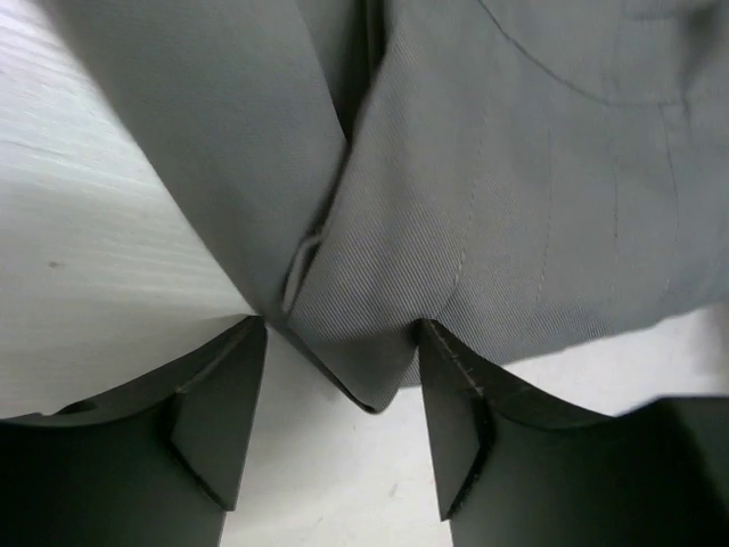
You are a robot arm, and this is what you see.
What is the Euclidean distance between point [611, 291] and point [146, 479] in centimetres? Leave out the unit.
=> 19.3
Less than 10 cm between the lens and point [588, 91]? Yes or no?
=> No.
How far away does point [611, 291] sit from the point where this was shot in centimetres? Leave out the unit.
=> 19.4
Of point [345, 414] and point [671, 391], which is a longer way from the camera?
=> point [671, 391]
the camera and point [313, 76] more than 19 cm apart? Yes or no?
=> No.
